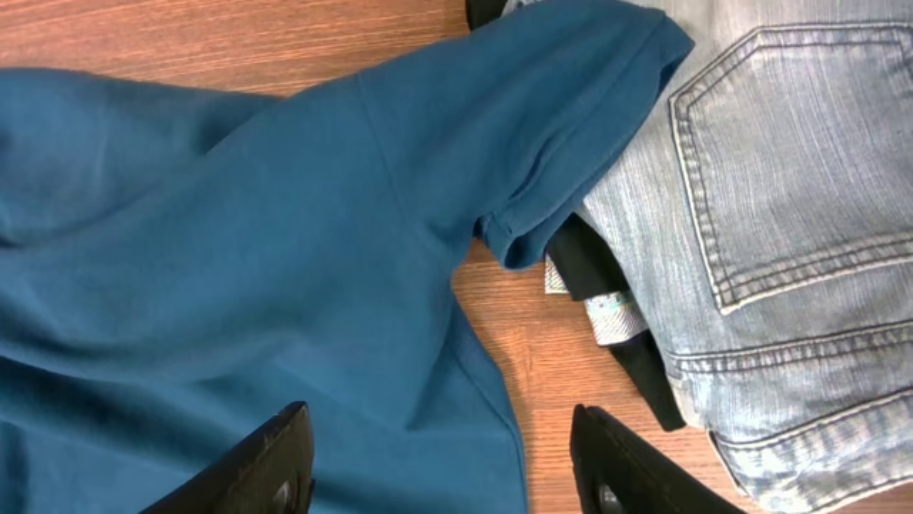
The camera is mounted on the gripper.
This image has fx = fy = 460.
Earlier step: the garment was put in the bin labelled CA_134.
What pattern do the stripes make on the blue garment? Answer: No stripes; it's plain.
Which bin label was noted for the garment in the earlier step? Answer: CA_134
the move, not forward, that aims the claw at the short sleeve at pixel (x=572, y=99)? Answer: In the plane perpendicular to the gripper's axis, the tool must move to align with the short sleeve at pixel (x=572, y=99) by 5.3 cm to the right and 4.9 cm up.
Is the deep-blue T-shirt at pixel (x=214, y=243) rightward of where the gripper currently is? (Y/N) Answer: N
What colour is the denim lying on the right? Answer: The denim is a faded light grey.
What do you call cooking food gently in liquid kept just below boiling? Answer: Simmering
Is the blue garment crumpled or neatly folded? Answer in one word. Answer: Crumpled
